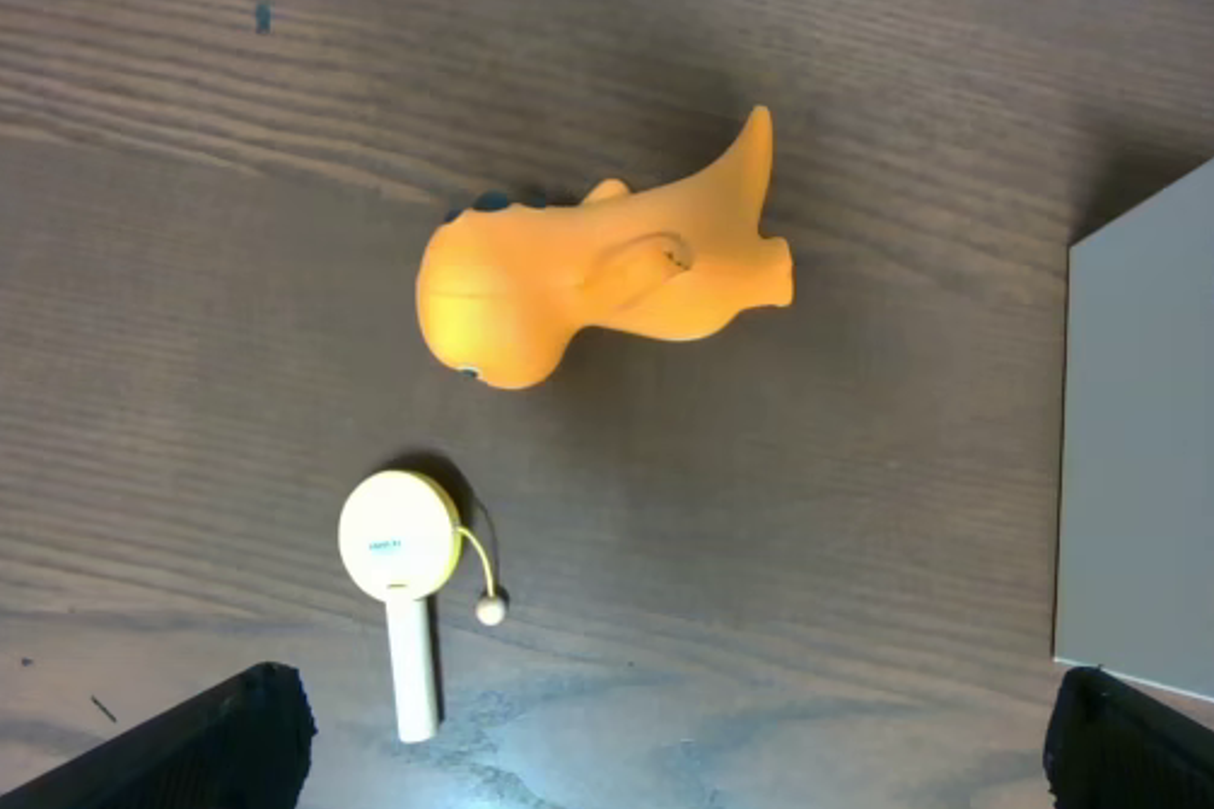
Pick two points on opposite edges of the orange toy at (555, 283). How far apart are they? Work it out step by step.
Physical size ≈ 13.1 cm
Edge pixels: (423, 331), (759, 212)
Size in pixels = sqrt((759 - 423)^2 + (331 - 212)^2) = 356 px
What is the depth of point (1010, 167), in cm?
36.3
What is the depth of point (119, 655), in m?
0.30
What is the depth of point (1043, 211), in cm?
36.1
